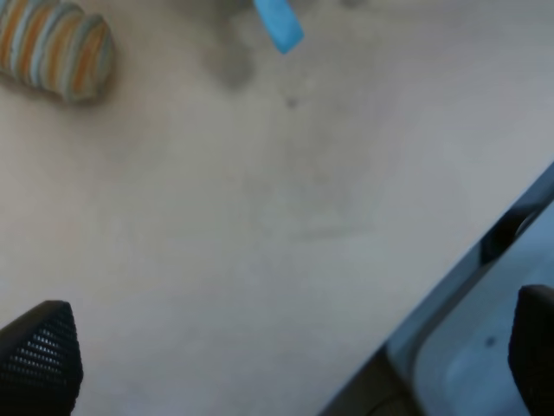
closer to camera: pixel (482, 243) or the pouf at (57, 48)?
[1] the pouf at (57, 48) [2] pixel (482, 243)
1
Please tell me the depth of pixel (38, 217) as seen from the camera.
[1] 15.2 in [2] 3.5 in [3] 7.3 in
1
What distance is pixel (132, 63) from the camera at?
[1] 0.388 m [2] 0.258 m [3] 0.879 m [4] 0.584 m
1
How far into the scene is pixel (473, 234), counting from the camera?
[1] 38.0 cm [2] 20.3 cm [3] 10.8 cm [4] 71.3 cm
1
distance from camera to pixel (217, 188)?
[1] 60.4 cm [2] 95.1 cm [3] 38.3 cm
3
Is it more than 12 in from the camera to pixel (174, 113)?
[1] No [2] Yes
2
